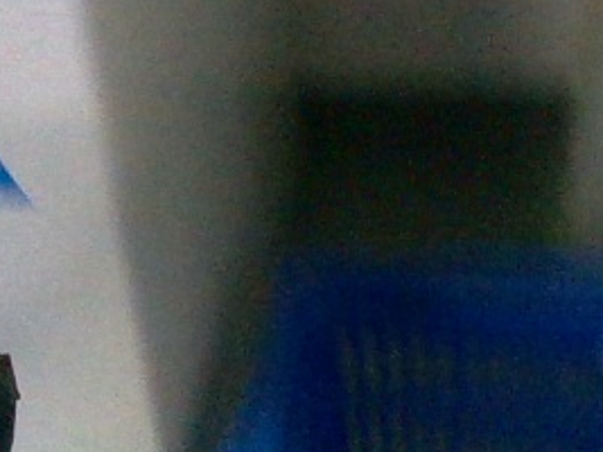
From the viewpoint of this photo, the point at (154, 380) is 408 millimetres away.
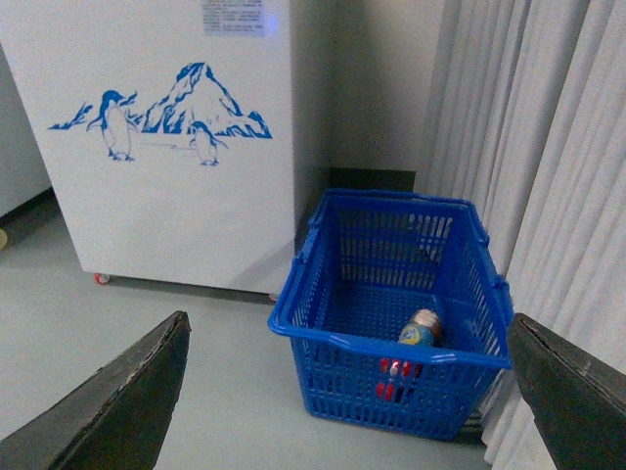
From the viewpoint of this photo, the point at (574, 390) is 77 millimetres away.
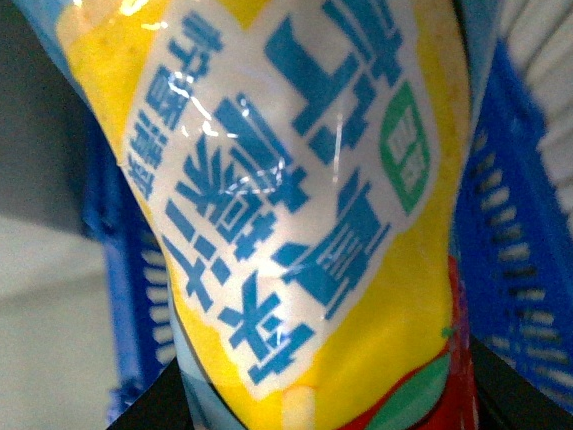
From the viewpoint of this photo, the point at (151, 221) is 68 millimetres away.
